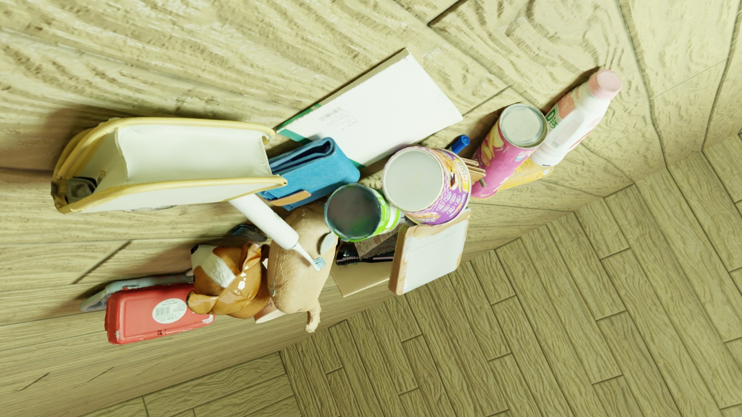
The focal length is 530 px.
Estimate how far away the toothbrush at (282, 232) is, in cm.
63.5
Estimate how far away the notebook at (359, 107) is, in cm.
58.6
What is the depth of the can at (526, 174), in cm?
98.9
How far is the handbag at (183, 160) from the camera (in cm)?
46.4
